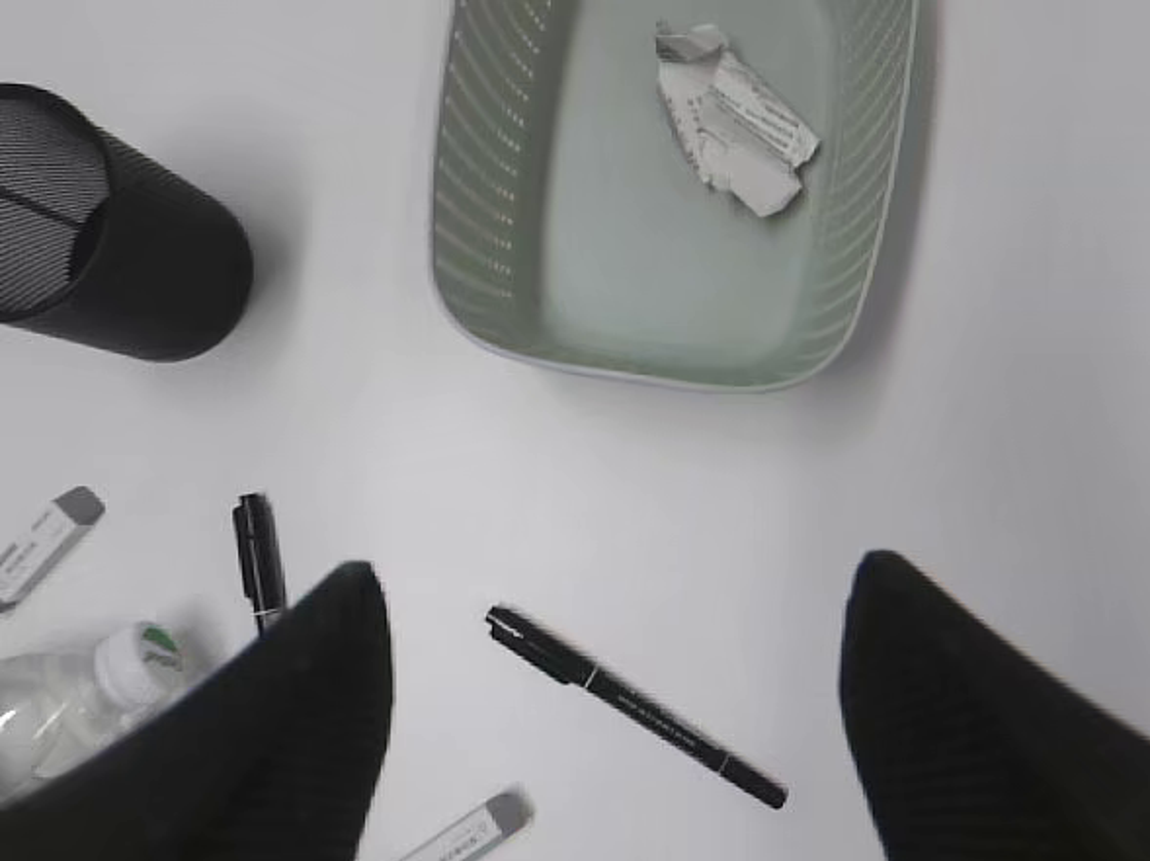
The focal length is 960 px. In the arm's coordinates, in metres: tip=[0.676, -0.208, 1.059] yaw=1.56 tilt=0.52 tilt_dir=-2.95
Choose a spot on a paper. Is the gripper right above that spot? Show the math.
Paper: pixel (748, 145)
Where the gripper would land: (682, 548)
Error right in the picture ≈ 0.029 m
Error up in the picture ≈ 0.163 m
Picture right, in the arm's axes = (cos(yaw), sin(yaw)) = (cos(1.56), sin(1.56)) = (0.011, 1.000)
Picture up, in the arm's axes = (-sin(yaw), cos(yaw)) = (-1.000, 0.011)
Move = error right · picture right + error up · picture up = 0.029 · (0.011, 1.000) + 0.163 · (-1.000, 0.011) = (-0.163, 0.031) m
Target = tip + move = (0.676, -0.208) + (-0.163, 0.031) = (0.513, -0.177) m
Length of the move = √((-0.163)² + 0.031²) = 0.166 m
Lined up (within 0.02 m)? 0.166 ≥ 0.02, so no
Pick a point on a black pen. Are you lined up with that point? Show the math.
Black pen: pixel (514, 629)
Where the gripper would land: (682, 548)
Error right in the picture ≈ -0.069 m
Error up in the picture ≈ -0.033 m
Picture right, in the arm's axes = (cos(yaw), sin(yaw)) = (cos(1.56), sin(1.56)) = (0.011, 1.000)
Picture up, in the arm's axes = (-sin(yaw), cos(yaw)) = (-1.000, 0.011)
Move = error right · picture right + error up · picture up = -0.069 · (0.011, 1.000) + (-0.033) · (-1.000, 0.011) = (0.032, -0.069) m
Target = tip + move = (0.676, -0.208) + (0.032, -0.069) = (0.708, -0.277) m
Length of the move = √(0.032² + (-0.069)²) = 0.076 m
Lined up (within 0.02 m)? 0.076 ≥ 0.02, so no
